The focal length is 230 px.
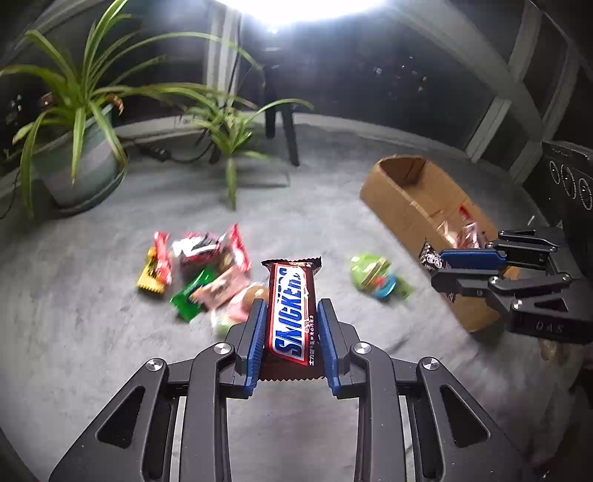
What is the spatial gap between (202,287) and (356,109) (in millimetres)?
506

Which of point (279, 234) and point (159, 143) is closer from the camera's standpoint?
point (279, 234)

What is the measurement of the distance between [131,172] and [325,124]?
0.392 m

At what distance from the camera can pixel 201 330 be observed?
17.2 centimetres

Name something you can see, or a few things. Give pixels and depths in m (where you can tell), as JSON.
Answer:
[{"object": "grey carpet", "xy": [93, 315]}, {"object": "chocolate bar", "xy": [292, 311], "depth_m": 0.113}]

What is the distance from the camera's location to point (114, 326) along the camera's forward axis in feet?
0.493

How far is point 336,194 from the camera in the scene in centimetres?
31.3

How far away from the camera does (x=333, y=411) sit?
15.0 centimetres

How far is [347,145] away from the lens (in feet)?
1.386

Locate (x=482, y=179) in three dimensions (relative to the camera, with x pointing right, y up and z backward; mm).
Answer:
(693, 243, -589)

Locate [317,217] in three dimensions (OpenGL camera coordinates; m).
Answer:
(0.031, 0.035, -0.277)

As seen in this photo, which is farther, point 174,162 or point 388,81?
point 388,81

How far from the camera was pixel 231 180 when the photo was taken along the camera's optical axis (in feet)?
0.819

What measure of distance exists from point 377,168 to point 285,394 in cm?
27.2

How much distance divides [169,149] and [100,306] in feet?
0.881

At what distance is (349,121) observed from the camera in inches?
18.49

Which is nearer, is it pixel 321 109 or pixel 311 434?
pixel 311 434

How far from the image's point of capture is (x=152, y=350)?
0.493 ft
